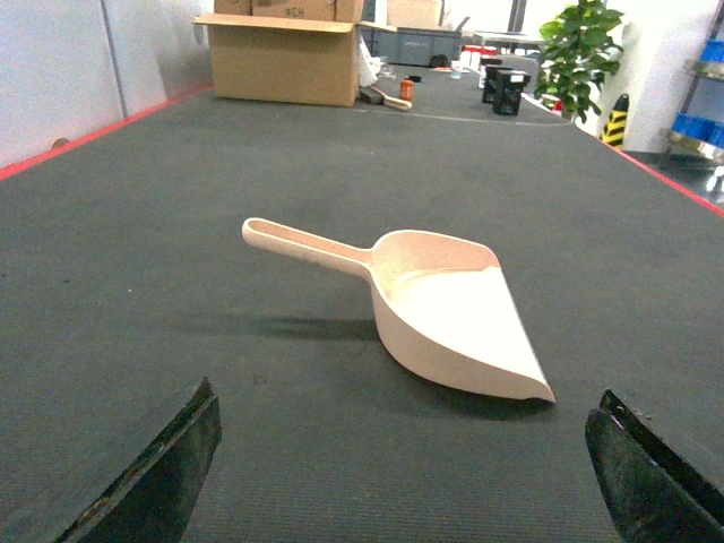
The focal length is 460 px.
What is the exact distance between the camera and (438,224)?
70.8 centimetres

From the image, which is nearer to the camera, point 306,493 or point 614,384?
point 306,493

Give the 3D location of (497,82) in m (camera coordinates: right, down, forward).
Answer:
(0.440, -0.706, 1.611)

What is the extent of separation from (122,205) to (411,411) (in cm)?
57.4

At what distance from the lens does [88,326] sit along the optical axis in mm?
435

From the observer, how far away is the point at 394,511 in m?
0.295

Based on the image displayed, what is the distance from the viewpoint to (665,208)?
2.792ft

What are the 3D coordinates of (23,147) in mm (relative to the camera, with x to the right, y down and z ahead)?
(-662, -250, 848)

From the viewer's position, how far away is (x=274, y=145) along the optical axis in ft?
3.428

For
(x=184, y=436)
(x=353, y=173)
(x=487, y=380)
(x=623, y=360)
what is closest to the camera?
(x=184, y=436)

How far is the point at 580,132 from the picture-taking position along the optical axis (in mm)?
1369

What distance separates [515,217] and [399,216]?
0.197 metres

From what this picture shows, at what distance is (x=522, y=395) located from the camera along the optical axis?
14.71 inches

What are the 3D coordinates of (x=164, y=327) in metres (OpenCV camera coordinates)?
(-0.204, 0.047, 0.440)

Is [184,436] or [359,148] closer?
[184,436]

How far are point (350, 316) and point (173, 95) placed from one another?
1337 millimetres

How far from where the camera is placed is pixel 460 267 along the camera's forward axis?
0.562 m

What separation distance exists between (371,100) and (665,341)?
53.04 inches

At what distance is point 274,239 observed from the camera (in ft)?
1.363

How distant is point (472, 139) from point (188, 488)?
1263mm

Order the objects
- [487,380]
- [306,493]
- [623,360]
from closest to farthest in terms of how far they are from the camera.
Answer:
1. [306,493]
2. [487,380]
3. [623,360]

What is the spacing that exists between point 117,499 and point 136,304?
45.3 centimetres

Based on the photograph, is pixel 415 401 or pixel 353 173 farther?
pixel 353 173
